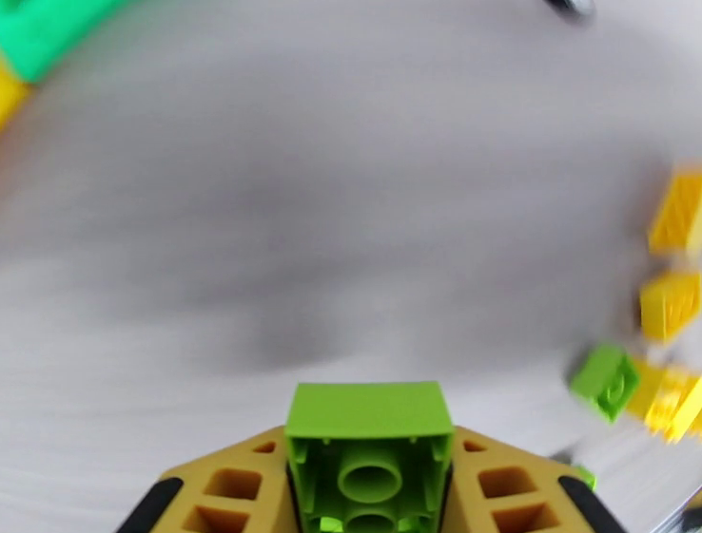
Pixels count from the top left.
how far is the point at (x=657, y=254) from the lime green brick near (x=363, y=409) in real life
Use cm. Leave out the unit.

22

How far from the camera would you say the lime green brick near (x=363, y=409) is? Use cm. Leave out the unit.

8

Need the closer of the point at (x=136, y=114) and the point at (x=594, y=153) to the camera.

point at (x=136, y=114)

Where along the depth axis is the point at (x=283, y=147), counting from the camera? Use cm. Leave out the unit.

15

Please determine how far apart the point at (x=283, y=147) and the point at (x=404, y=403) are. Use cm. Leave out the unit.

11

please estimate depth for the point at (x=657, y=254)
Use cm. Leave out the unit.

19

From the camera's point of view, how much farther is the point at (x=178, y=450) than the point at (x=404, y=403)? Use cm. Leave out the unit.

7

